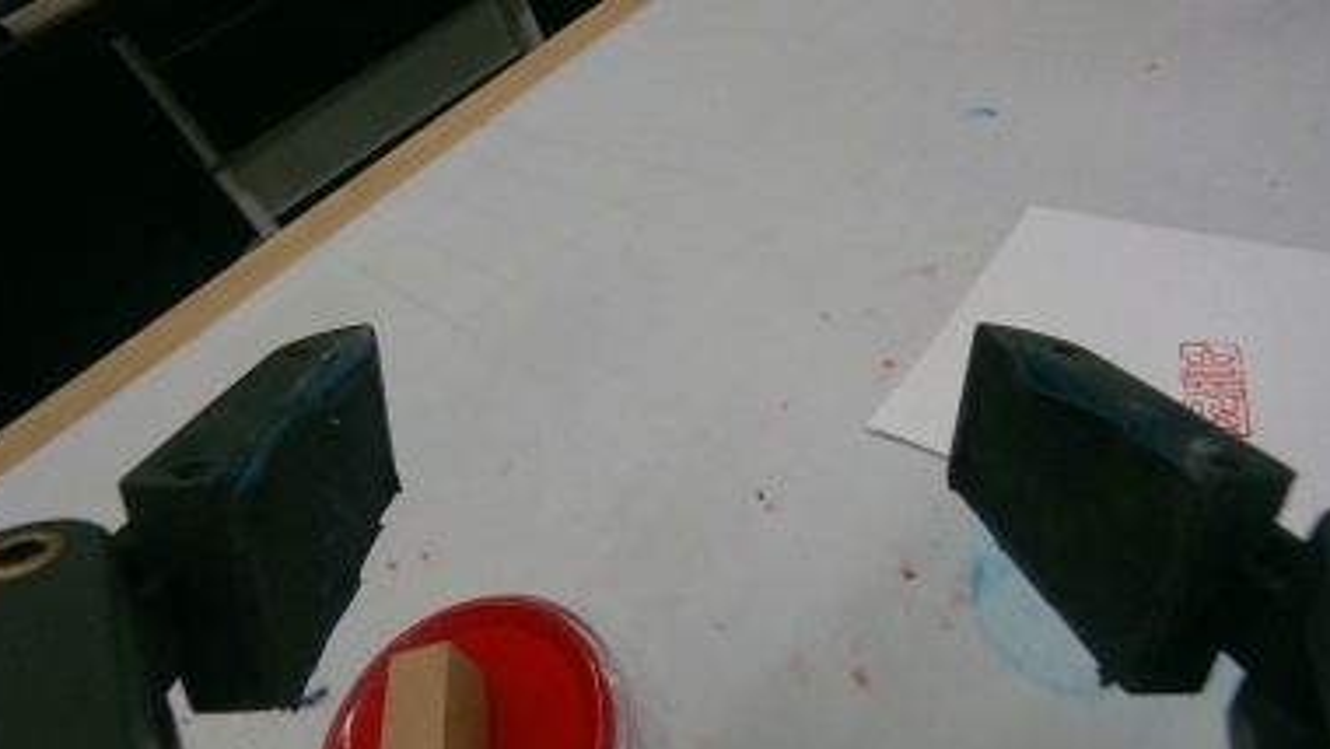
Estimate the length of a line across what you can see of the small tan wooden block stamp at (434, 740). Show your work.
Real size ≈ 2.4 cm
Opposite edges: (383, 740), (488, 740)
Size in the image = 488 - 383 = 105 px
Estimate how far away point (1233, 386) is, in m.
0.192
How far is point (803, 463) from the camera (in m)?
0.219
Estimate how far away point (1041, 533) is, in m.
0.091
